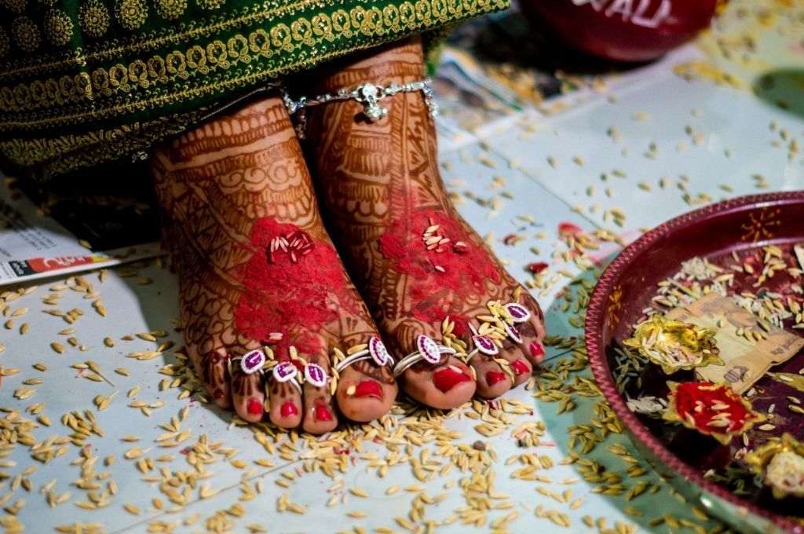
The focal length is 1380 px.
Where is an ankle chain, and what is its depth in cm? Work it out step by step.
Location: (361, 97)
Edge pixels: (289, 110), (432, 91)
Span in pixels = √((432 − 289)² + (110 − 91)²) = 144 px
Physical span ≈ 8.0 cm
Depth = focal length × physical span / span in pixels = 1380 × 8.0 / 144 = 76.7 cm
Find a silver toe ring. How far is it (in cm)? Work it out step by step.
Location: (423, 354)
Edge pixels: (394, 367), (449, 346)
Span in pixels = √((449 − 394)² + (367 − 346)²) = 59 px
Physical span ≈ 3.0 cm
Depth = focal length × physical span / span in pixels = 1380 × 3.0 / 59 = 70.2 cm
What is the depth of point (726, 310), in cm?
76.9
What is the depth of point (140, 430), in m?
0.704
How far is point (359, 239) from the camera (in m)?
0.755
